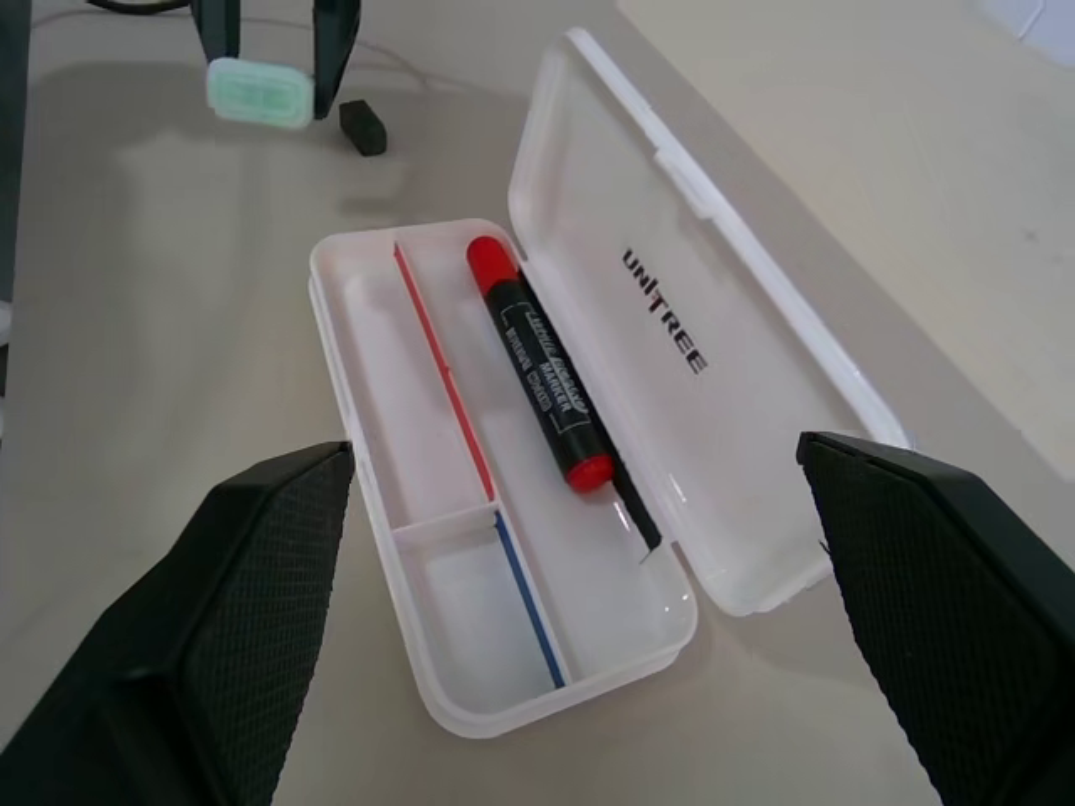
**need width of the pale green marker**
Maybe 0.019m.

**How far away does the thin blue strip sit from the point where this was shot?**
0.224m, roughly.

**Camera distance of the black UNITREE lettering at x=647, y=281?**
0.222m or so.

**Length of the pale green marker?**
Roughly 0.034m.

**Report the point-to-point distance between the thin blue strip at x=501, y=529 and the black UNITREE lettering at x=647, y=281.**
Roughly 0.097m.

